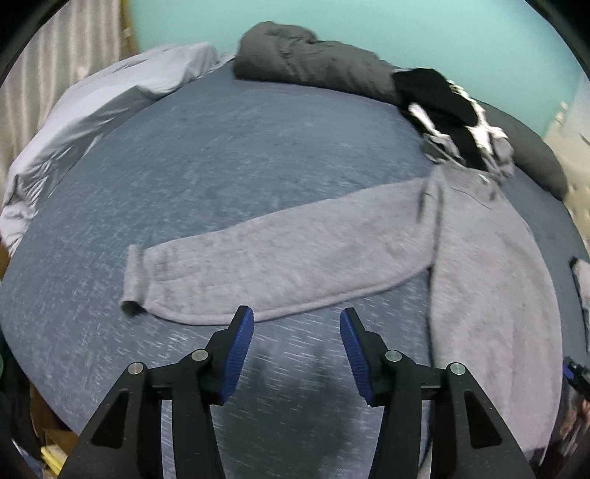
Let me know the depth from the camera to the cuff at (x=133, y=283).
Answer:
17.9 cm, roughly.
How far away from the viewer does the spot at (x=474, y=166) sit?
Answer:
Maybe 44.0 cm.
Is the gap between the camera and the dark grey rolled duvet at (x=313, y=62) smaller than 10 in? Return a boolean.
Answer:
False
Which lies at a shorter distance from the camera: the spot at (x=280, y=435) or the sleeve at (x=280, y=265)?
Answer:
The nearer one is the spot at (x=280, y=435).
